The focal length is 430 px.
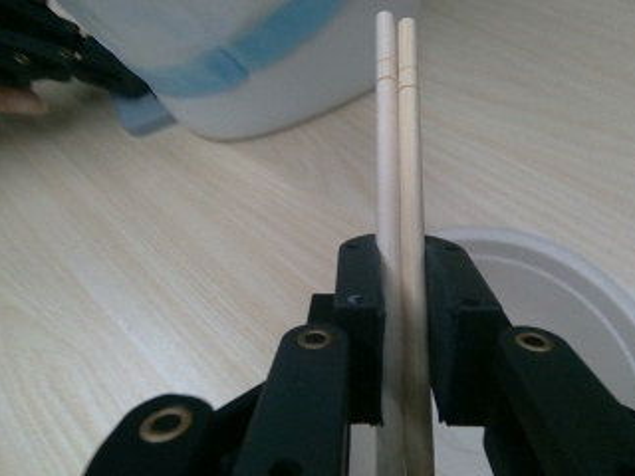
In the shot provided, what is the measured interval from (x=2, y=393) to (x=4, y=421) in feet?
0.045

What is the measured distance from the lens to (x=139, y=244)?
0.252m

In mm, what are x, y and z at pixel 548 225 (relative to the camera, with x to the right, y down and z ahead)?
(121, -7, 216)

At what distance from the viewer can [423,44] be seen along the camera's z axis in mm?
295

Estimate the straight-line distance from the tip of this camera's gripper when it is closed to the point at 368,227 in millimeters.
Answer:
123

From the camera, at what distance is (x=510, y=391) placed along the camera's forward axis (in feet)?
0.202

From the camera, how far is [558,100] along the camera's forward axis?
25.4 centimetres

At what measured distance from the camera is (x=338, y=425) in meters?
0.053

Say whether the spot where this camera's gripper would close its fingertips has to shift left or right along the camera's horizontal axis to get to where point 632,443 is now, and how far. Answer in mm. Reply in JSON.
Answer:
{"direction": "right", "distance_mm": 18}

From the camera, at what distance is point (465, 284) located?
0.080m

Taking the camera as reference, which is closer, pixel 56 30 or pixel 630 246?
pixel 630 246

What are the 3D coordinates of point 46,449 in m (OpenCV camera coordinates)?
(-0.122, 0.096, 0.205)

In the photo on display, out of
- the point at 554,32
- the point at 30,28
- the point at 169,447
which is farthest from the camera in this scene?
the point at 554,32

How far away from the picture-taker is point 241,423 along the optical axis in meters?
0.066

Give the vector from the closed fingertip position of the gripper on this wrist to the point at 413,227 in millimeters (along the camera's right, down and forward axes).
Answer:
(5, -9, -9)

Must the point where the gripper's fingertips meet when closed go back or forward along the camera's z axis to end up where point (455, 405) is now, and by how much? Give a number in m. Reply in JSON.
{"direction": "back", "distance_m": 0.036}

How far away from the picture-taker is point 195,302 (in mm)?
229

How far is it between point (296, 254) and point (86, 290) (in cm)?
11.5

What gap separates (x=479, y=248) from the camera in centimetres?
17.2

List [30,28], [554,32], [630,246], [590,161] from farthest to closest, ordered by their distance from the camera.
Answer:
[554,32]
[30,28]
[590,161]
[630,246]

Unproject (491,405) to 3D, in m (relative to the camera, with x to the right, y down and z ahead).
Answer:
(0.030, 0.029, 0.072)

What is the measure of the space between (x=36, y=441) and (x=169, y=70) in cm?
18.4

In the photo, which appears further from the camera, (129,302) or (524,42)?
(524,42)

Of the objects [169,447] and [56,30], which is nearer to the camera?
[169,447]

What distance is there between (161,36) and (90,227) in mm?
125

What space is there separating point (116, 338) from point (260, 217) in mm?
96

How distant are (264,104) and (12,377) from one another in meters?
0.190
